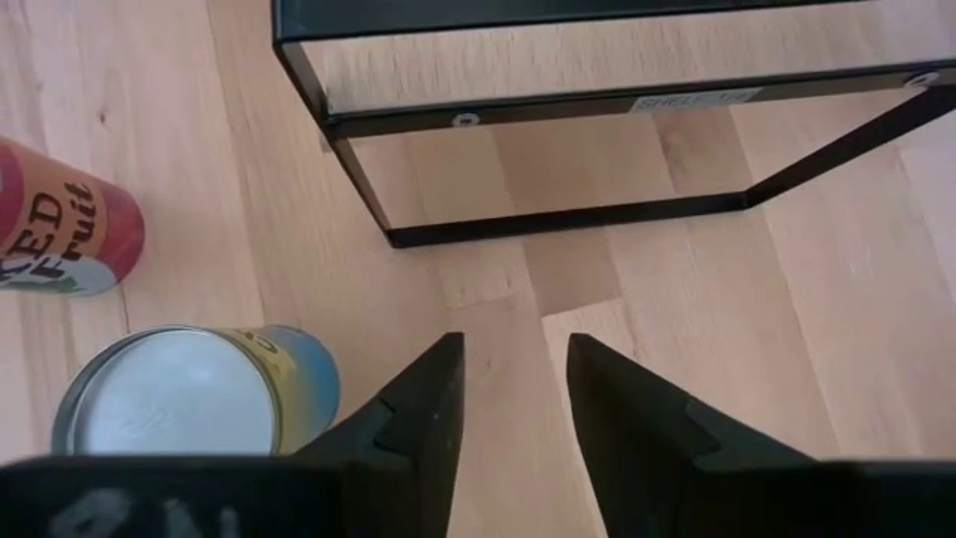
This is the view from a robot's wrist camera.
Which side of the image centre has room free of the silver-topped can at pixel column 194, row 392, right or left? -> Right.
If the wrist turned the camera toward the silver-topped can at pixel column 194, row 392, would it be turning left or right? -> Left.
